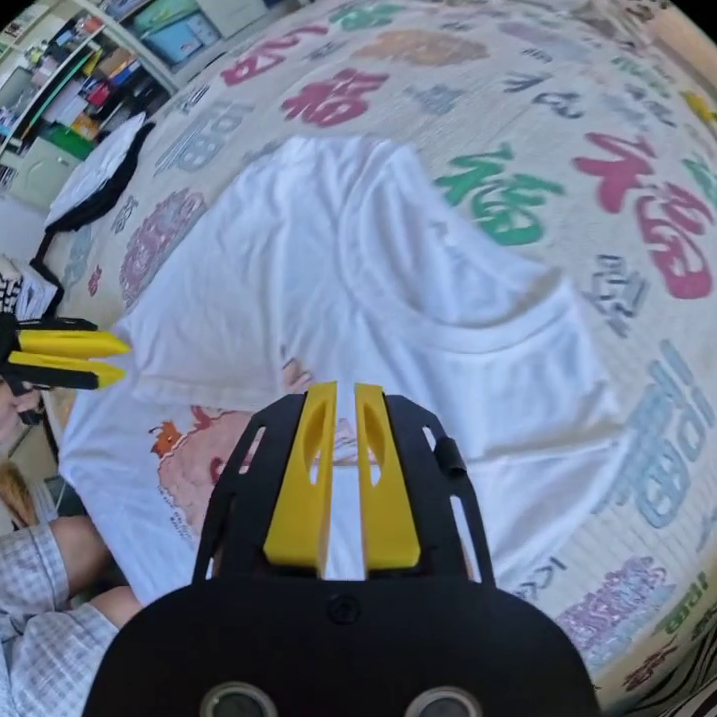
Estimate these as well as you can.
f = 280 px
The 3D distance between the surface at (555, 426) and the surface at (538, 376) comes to 1.7 inches.
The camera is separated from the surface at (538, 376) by 7.6 inches.
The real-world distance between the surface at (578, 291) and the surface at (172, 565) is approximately 21.0 inches.
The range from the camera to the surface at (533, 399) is 7.6 inches.
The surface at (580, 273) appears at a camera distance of 7.6 inches.
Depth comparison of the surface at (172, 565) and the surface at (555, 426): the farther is the surface at (172, 565).
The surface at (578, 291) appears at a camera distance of 7.6 inches.
